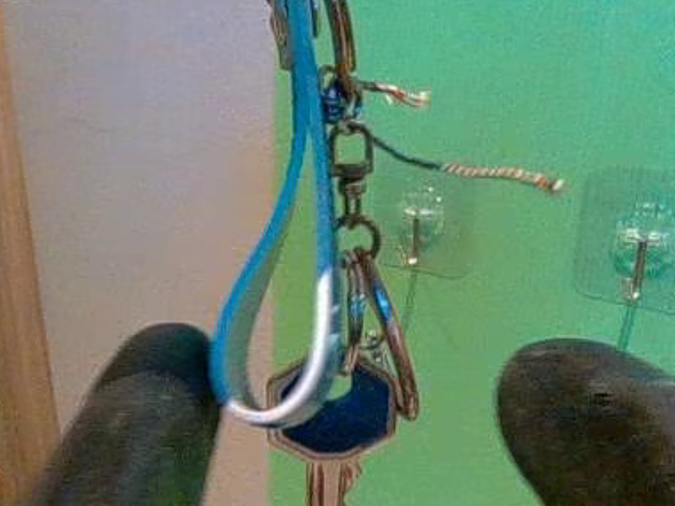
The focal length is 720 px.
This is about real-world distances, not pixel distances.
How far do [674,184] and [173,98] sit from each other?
0.315 meters

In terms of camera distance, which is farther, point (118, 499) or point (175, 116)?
point (175, 116)

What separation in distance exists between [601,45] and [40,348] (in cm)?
82.0

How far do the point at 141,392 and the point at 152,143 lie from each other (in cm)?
44.5

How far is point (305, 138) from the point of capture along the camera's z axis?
112 millimetres

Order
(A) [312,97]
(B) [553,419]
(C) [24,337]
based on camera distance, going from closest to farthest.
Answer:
(B) [553,419] → (A) [312,97] → (C) [24,337]

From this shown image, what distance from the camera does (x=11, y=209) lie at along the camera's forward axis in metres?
0.892

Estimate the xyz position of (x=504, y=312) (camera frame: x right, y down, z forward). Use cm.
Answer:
(7.6, 2.8, 33.8)

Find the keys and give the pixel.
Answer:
(332,428)

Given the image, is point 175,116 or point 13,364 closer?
point 175,116

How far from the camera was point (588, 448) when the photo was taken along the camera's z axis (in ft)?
0.261

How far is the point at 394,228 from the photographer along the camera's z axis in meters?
0.373

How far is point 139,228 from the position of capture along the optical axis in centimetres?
53.4

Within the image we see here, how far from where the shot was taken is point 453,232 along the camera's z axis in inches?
13.79

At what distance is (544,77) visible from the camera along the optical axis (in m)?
0.311

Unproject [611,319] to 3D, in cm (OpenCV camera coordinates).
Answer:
(11.3, 2.8, 30.5)

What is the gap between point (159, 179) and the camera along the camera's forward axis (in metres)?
0.506

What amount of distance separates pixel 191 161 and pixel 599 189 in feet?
0.887
